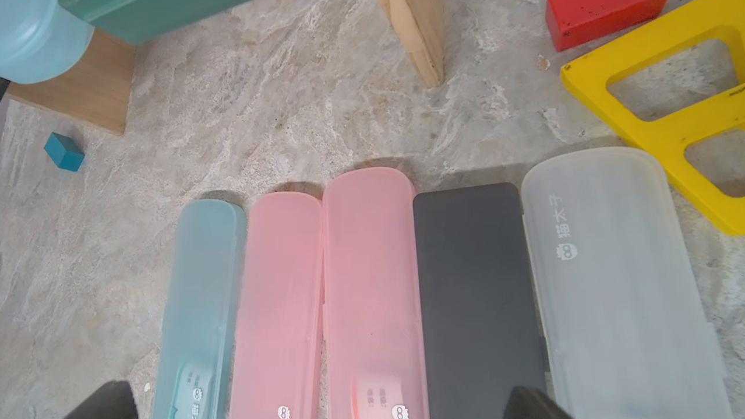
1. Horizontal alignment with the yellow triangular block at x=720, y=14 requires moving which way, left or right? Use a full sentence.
For alignment with the yellow triangular block at x=720, y=14, the direction of travel is right.
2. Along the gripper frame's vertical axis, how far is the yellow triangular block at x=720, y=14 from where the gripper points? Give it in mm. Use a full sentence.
The gripper's vertical error to the yellow triangular block at x=720, y=14, expressed in its own frame, is 65 mm up.
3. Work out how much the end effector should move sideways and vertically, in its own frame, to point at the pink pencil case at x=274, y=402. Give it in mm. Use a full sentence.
The alignment correction needed for the pink pencil case at x=274, y=402 in the tool frame is 36 mm to the left and 205 mm down.
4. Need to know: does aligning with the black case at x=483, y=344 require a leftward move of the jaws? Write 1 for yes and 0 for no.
0
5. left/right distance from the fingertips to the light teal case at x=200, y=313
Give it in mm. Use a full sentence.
To be in line with the light teal case at x=200, y=313, the fingertips should slide 112 mm to the left.
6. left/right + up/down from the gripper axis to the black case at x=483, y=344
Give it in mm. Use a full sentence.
The in-plane displacement from the gripper axis to the black case at x=483, y=344 amounts to 104 mm to the right and 111 mm down.
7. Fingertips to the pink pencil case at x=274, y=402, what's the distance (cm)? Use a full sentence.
From the fingertips, the distance to the pink pencil case at x=274, y=402 comes to 25.4 cm.
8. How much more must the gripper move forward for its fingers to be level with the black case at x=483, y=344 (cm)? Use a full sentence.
For the fingertips to be even with the black case at x=483, y=344, the arm must advance 11.6 cm.
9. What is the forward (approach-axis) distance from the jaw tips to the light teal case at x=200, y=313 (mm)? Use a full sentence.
To be level with the light teal case at x=200, y=313, the gripper must still advance 214 mm.
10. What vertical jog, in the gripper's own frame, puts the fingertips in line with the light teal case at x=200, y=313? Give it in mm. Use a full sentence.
The TCP, moving up or down in the gripper's own frame to center on the light teal case at x=200, y=313, needs to go 183 mm down.
